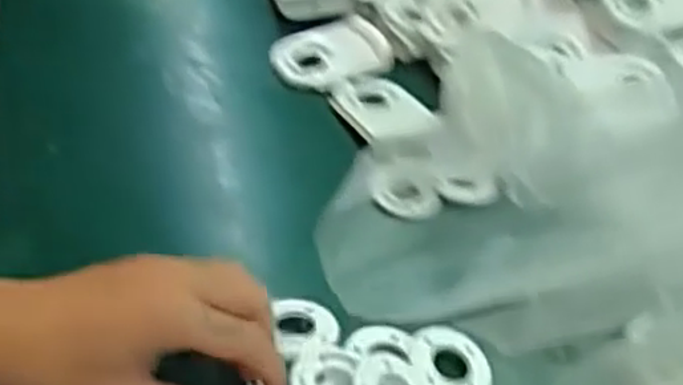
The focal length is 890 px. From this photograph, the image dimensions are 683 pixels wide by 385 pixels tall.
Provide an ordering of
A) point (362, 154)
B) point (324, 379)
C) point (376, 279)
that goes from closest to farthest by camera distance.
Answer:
1. point (324, 379)
2. point (376, 279)
3. point (362, 154)

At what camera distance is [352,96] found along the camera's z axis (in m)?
0.640

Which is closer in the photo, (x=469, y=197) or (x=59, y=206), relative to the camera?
(x=59, y=206)

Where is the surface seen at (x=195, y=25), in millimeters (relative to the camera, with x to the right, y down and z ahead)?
(-112, -129, 683)

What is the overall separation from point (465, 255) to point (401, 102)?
0.150m

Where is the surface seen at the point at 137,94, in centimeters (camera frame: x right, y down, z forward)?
(-13.9, -6.7, 60.2)

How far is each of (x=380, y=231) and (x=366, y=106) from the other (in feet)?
0.433

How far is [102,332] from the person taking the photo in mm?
377

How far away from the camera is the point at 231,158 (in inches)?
22.29

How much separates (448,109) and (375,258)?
140mm

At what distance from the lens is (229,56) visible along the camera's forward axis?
659 mm

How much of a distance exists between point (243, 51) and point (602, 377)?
1.206ft

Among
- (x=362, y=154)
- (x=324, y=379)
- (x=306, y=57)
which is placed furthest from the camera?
(x=306, y=57)

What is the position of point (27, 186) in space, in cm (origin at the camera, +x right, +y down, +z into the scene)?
(-18.4, -0.4, 51.1)

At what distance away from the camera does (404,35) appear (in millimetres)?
694

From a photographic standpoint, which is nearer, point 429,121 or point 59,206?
point 59,206

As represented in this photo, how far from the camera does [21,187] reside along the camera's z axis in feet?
1.664

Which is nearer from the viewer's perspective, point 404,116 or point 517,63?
point 517,63

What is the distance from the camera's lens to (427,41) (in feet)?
2.231

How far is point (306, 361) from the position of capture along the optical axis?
44.2cm

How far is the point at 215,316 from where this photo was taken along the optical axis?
39.6cm

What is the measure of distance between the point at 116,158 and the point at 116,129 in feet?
0.101

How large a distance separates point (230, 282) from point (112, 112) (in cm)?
21.3
